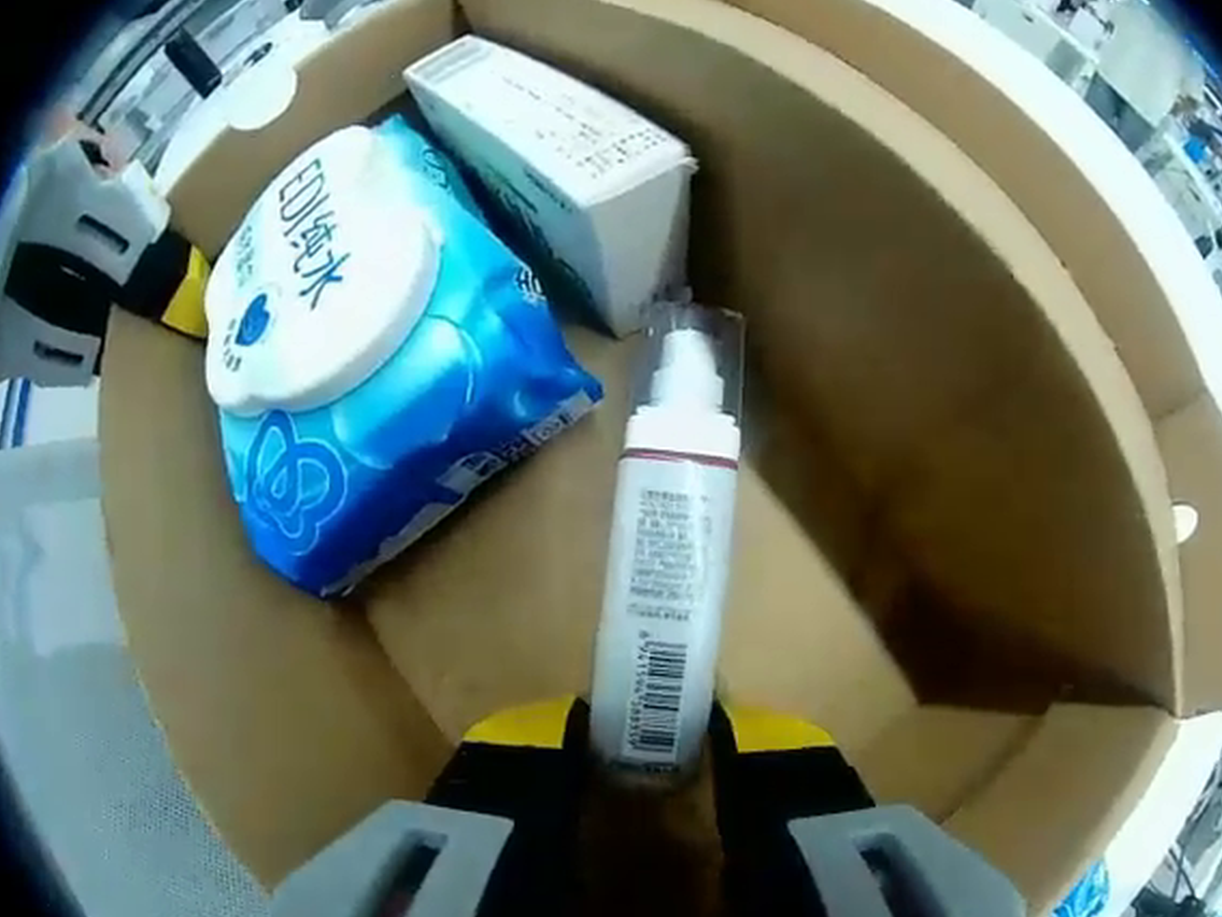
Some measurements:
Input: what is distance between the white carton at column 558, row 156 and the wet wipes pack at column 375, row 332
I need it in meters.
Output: Looks like 0.050 meters.
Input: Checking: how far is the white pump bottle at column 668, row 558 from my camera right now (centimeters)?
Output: It's 9.6 centimeters away.
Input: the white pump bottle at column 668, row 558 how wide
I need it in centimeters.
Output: Probably around 2.7 centimeters.
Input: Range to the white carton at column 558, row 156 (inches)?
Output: 2.8 inches, roughly.
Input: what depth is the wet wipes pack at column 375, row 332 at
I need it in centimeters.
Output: Its depth is about 7.1 centimeters.
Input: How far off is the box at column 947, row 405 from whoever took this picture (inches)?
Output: Roughly 2.5 inches.
